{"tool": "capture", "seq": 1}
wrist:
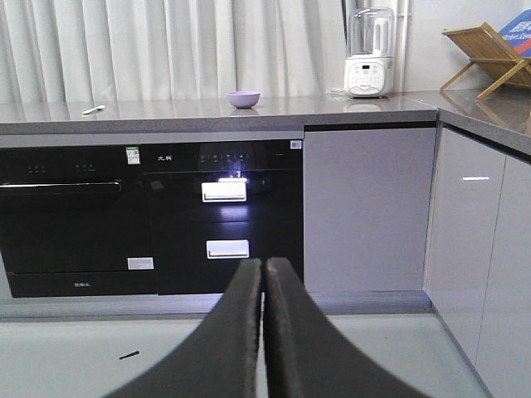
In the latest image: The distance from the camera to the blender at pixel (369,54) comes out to 5.8 feet.
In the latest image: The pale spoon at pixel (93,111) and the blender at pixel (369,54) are 3.9 feet apart.
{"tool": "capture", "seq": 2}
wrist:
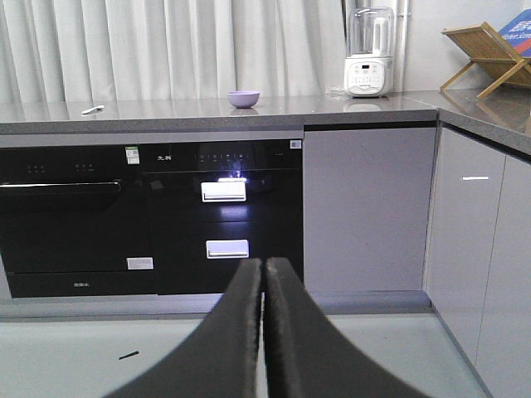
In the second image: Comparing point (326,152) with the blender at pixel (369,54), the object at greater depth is the blender at pixel (369,54).
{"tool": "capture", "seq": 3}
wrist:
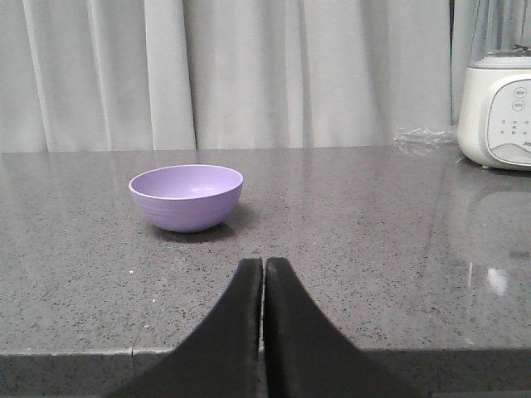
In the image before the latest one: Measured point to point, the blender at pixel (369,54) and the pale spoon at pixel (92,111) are 3.8 feet apart.
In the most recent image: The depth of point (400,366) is 1.0 feet.
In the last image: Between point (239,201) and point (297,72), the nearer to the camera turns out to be point (239,201).
